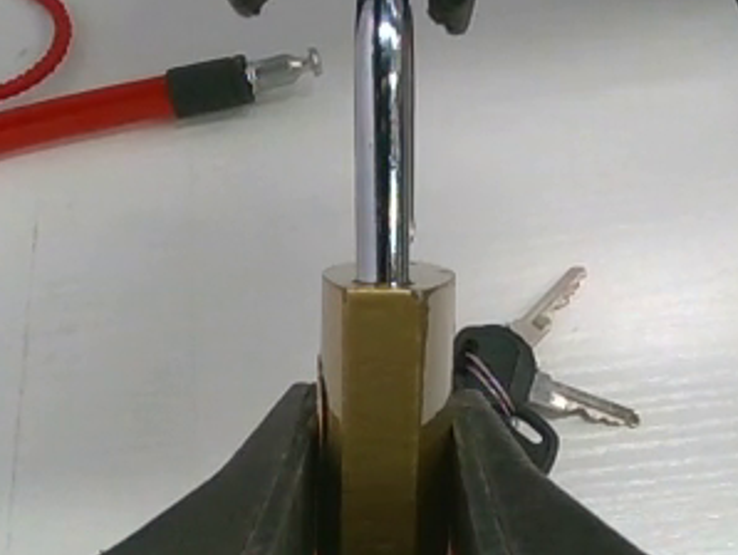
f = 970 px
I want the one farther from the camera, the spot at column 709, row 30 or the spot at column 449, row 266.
The spot at column 709, row 30
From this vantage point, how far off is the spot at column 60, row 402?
10.5 inches
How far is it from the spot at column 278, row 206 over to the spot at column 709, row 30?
6.3 inches
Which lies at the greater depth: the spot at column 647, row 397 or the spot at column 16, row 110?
The spot at column 16, row 110
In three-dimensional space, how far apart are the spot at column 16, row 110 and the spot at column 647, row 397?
8.3 inches
